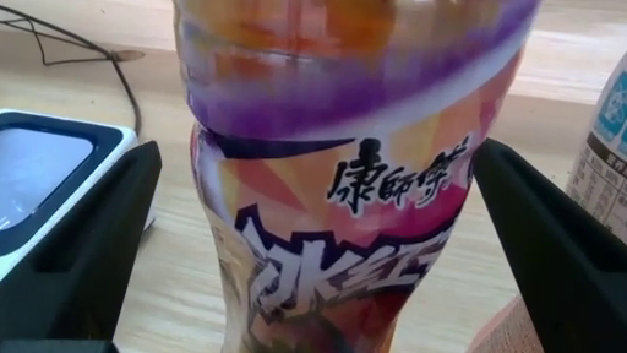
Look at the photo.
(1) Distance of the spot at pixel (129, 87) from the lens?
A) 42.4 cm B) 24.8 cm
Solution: A
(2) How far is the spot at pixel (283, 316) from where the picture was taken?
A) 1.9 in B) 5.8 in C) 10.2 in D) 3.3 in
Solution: D
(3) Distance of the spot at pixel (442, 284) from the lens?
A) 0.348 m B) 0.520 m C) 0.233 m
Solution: C
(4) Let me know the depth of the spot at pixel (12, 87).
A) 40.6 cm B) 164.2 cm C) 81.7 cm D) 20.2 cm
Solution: A
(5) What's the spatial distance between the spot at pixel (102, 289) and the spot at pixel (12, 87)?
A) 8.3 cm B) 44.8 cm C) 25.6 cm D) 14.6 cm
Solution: B
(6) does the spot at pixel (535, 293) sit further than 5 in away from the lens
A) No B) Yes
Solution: A
